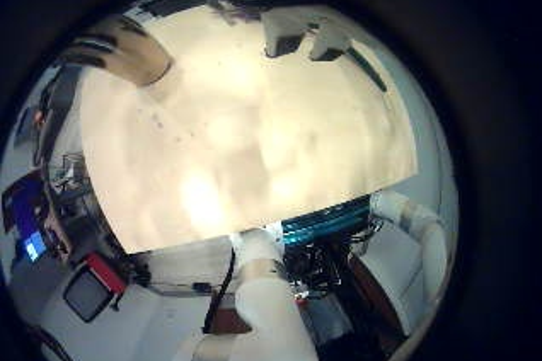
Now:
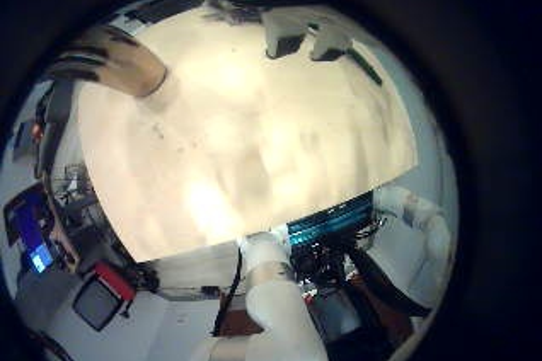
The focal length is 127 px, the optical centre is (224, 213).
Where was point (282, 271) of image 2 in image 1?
[274, 269]
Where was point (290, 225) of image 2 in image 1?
[285, 224]
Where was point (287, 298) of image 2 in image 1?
[277, 297]
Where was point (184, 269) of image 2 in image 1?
[177, 265]
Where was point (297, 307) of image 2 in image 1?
[287, 307]
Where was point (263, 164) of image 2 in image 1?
[261, 159]
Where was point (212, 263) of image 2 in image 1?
[204, 259]
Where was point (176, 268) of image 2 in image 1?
[168, 263]
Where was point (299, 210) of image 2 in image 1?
[294, 209]
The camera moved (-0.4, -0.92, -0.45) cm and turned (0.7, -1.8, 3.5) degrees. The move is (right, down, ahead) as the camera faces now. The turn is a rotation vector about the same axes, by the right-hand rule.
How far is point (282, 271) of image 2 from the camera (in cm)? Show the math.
Match in image 1: (274, 269)
Lens distortion: too large to triangulate
Depth ≈ 20.0 cm
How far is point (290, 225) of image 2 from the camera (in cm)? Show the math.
Match in image 1: (285, 224)
Lens distortion: small
Corrected for the turn = (285, 224) rotated by (-0.7, 1.8, -3.5) degrees = (291, 222)
Parallax in y = 222 − 225 = -3 px, too small to triangulate
Depth ≈ 33.0 cm
